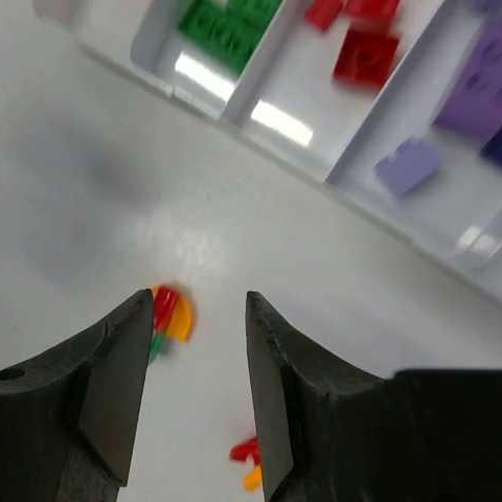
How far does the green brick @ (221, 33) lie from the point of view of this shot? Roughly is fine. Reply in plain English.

The camera is 12 inches from the green brick @ (221, 33).

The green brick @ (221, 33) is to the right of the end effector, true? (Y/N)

Y

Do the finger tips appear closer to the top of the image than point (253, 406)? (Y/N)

Y.

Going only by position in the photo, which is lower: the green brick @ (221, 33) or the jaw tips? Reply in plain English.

In the photo, the jaw tips appear lower than the green brick @ (221, 33).

